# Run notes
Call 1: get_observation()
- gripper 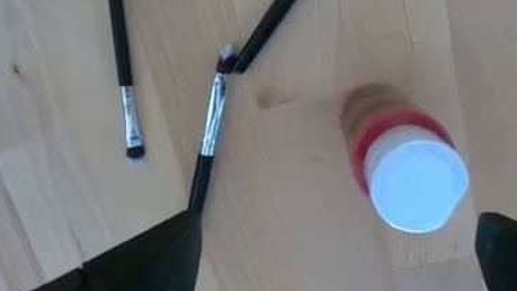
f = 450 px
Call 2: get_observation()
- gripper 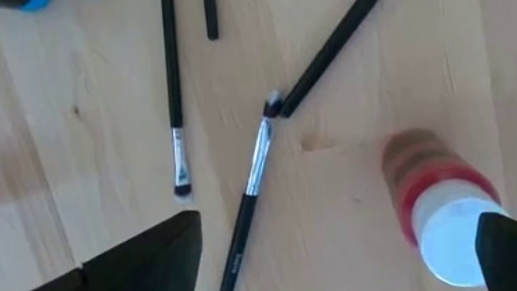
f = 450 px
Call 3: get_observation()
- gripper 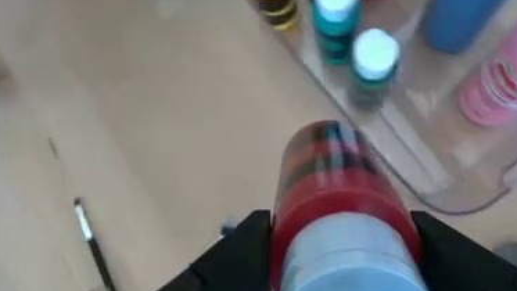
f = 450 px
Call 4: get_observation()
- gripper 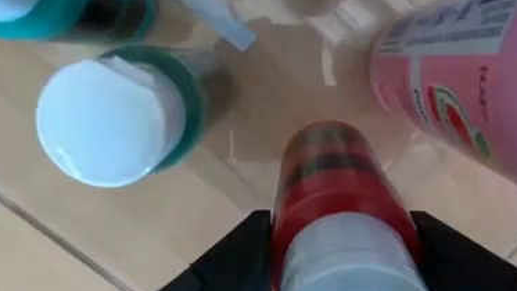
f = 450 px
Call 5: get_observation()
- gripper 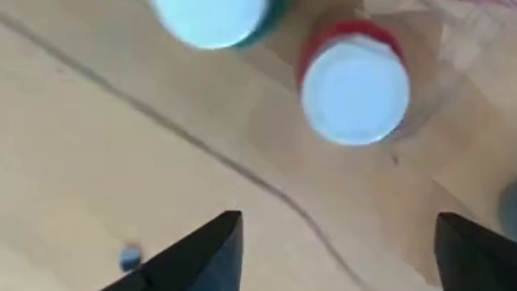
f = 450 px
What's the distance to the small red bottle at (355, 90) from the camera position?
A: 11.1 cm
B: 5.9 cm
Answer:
A
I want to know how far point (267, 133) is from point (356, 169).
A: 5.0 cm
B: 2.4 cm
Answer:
A
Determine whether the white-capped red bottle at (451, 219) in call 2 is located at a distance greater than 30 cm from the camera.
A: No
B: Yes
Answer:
A
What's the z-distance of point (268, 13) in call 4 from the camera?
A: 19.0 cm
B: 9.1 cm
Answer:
A
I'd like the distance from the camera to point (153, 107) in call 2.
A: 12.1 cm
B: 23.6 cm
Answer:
B
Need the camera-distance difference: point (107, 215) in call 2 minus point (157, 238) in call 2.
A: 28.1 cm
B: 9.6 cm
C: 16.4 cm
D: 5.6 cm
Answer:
C
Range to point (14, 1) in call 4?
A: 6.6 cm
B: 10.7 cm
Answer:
B
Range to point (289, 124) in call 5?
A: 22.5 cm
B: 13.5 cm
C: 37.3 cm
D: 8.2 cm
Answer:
A
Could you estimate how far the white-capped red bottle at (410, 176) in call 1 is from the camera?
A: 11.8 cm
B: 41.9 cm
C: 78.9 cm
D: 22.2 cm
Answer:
A
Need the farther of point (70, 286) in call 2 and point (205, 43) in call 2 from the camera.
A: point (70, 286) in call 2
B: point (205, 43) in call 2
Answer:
B
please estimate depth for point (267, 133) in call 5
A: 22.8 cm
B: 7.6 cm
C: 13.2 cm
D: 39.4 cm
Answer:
A
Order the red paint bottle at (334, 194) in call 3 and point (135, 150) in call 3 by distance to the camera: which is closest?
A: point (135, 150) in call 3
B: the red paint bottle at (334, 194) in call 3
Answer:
B
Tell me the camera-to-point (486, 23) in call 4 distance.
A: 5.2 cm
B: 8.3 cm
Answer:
B
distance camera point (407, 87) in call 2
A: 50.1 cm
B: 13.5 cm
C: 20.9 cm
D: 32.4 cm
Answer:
C
